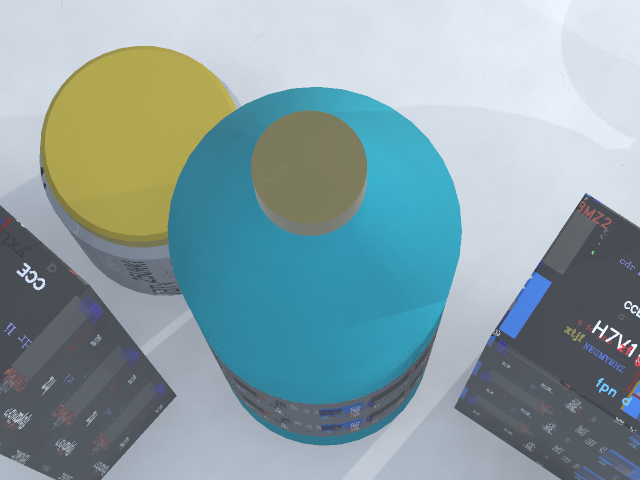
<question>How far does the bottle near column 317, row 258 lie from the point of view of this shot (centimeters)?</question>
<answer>It's 51 cm away.</answer>
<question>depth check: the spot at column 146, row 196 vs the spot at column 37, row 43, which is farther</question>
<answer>The spot at column 37, row 43, I'd say.</answer>
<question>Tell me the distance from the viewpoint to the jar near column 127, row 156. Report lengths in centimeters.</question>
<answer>69 cm from the camera.</answer>
